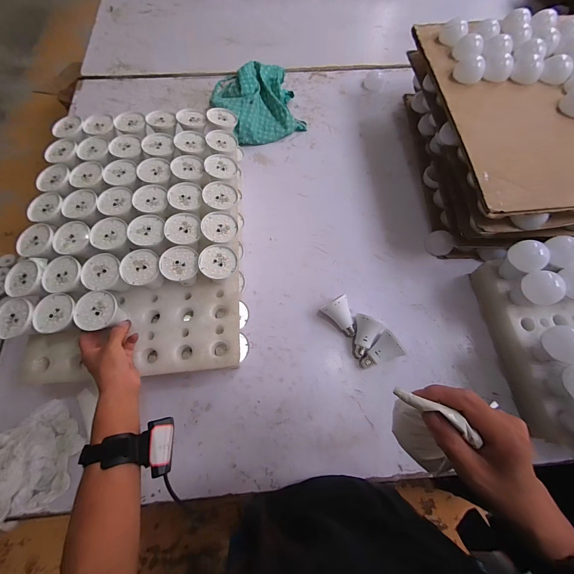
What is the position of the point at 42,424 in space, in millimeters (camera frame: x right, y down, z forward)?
(-475, 268, 543)

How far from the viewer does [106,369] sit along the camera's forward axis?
15.50 inches

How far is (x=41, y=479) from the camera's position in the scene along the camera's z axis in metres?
0.513

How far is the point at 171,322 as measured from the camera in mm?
501

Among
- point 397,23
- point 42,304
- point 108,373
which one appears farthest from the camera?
point 397,23

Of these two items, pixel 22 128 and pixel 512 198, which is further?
pixel 22 128

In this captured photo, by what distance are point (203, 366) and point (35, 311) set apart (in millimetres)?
278

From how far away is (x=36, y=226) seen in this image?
504mm

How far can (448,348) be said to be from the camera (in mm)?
622

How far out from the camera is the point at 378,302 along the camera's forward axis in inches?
25.76

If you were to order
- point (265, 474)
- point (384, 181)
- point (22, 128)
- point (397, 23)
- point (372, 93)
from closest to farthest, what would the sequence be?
1. point (265, 474)
2. point (384, 181)
3. point (372, 93)
4. point (397, 23)
5. point (22, 128)

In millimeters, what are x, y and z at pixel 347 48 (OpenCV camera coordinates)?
(237, -936, 1097)

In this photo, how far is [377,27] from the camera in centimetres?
110.5

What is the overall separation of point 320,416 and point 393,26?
144.2 cm

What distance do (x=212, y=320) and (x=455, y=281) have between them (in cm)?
58.1

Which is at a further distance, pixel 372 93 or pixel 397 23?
pixel 397 23

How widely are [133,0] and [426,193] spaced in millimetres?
1332

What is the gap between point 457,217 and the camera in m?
0.652

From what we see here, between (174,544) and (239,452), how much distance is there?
0.890 m

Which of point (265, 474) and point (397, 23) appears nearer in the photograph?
point (265, 474)

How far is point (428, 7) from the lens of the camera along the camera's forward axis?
1128mm

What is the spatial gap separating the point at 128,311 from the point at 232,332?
0.194 metres

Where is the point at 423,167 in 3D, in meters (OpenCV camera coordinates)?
(0.389, -0.342, 0.797)
